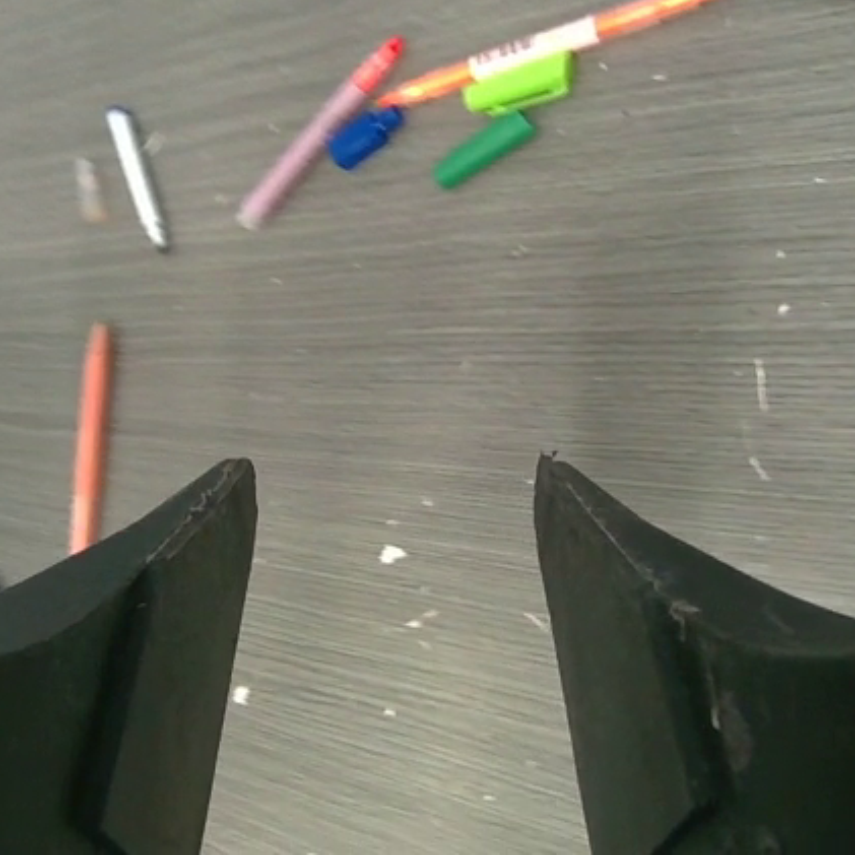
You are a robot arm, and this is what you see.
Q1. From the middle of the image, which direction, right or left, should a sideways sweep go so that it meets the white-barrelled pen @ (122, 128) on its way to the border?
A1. Left.

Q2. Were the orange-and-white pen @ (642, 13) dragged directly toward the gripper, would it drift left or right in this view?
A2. Left.

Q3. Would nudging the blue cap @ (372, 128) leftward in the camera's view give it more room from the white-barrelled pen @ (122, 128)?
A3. No.

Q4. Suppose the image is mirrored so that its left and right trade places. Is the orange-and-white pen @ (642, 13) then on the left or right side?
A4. Left.

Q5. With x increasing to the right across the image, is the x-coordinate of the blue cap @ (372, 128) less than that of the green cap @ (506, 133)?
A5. Yes.

